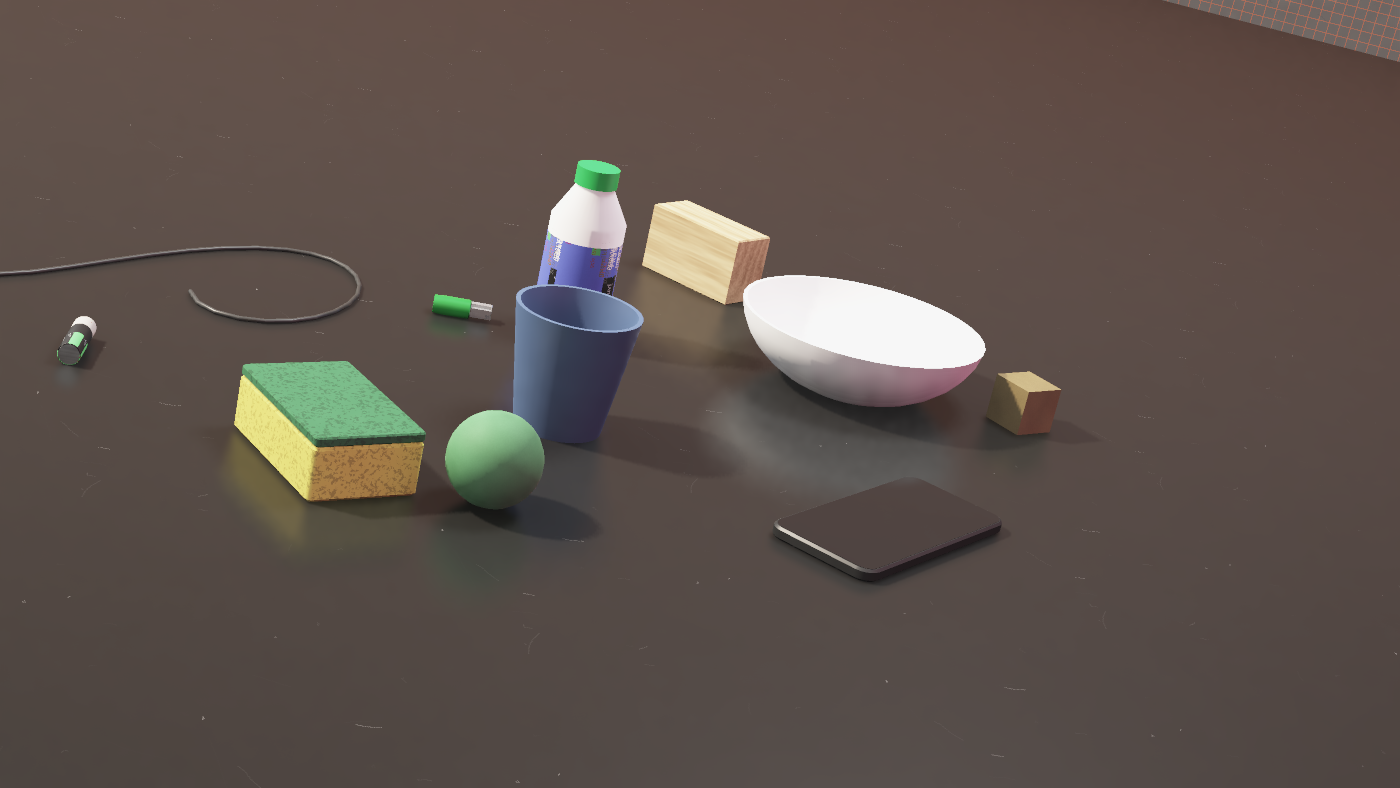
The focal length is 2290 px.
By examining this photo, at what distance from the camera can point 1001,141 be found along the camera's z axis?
249.5 centimetres

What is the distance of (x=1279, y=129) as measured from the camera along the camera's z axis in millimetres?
2890

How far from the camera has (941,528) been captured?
141.1 centimetres

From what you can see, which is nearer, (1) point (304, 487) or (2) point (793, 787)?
(2) point (793, 787)

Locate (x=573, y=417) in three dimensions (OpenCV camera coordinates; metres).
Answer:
(-0.079, 0.015, 1.427)

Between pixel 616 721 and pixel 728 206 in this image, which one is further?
pixel 728 206

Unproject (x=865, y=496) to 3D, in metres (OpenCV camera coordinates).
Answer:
(0.104, 0.064, 1.434)

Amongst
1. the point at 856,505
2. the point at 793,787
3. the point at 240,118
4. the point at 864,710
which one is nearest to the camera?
the point at 793,787

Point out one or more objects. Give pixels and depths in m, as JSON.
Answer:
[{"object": "bottle", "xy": [586, 232], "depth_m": 1.571}, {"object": "ball", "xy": [494, 459], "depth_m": 1.286}]

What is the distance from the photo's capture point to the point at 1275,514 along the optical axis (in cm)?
158.2

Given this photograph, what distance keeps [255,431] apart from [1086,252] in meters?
1.026

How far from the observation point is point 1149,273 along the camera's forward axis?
2.108 metres

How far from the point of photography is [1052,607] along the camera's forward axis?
1.355m

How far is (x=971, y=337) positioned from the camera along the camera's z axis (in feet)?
5.433

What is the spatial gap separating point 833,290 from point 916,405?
0.124m

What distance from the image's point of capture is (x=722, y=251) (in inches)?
68.99

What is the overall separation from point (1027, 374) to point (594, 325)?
0.352 metres

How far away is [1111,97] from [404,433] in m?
1.750
